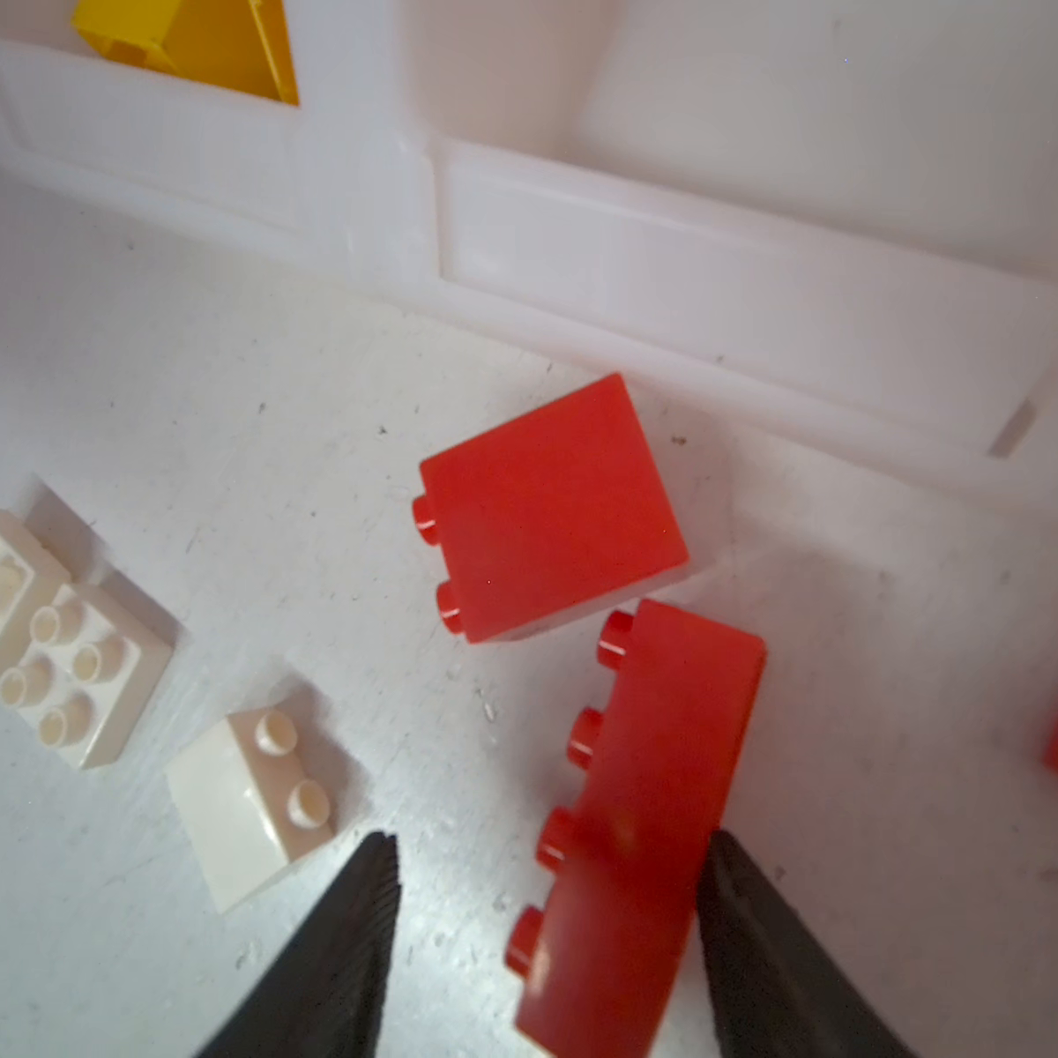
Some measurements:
From the image, the width of the square red lego located at (550, 508) is estimated at 3.8 cm.
The range from the camera to the square red lego located at (550, 508) is 9.8 cm.
The square red lego located at (550, 508) and the long red lego located at (640, 825) sit about 4.7 cm from each other.
